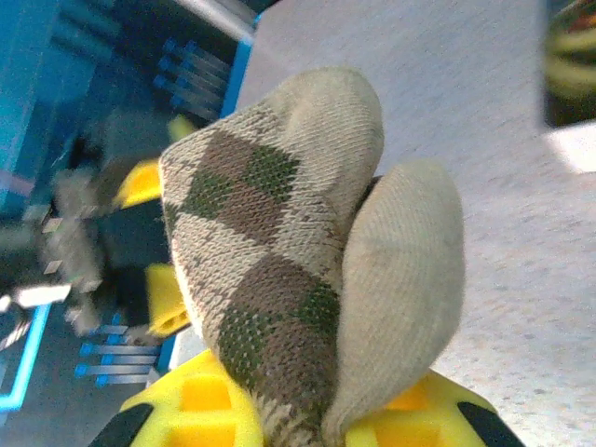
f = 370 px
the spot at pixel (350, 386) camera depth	2.4 in
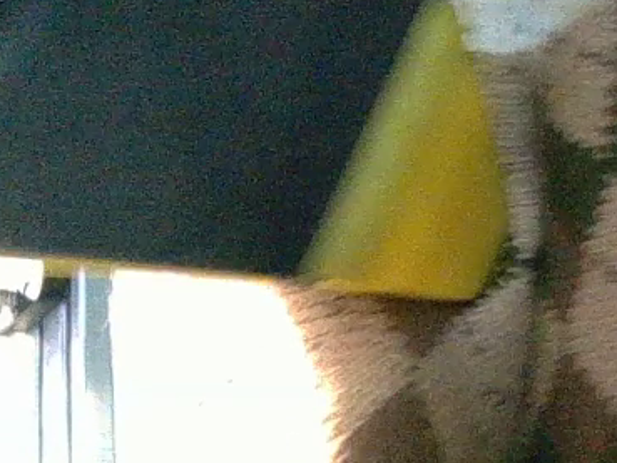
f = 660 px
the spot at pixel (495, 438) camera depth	3.4 in
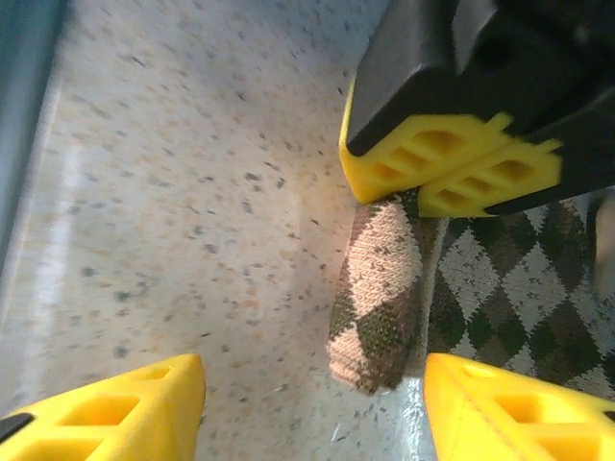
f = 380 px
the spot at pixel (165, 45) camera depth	5.4 in
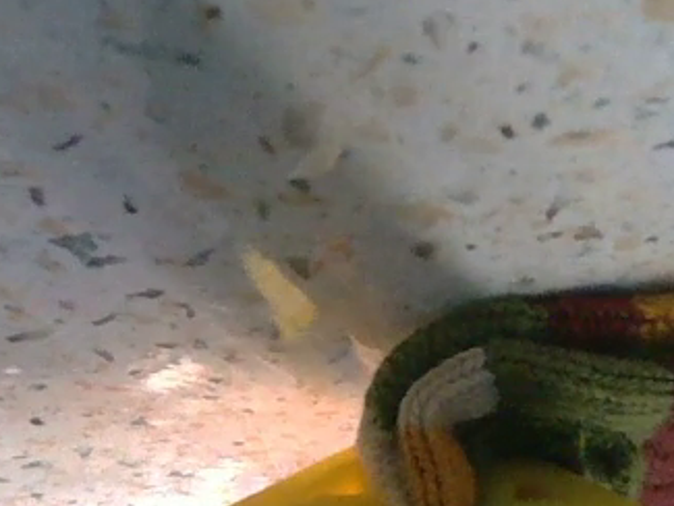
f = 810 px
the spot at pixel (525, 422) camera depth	3.4 in
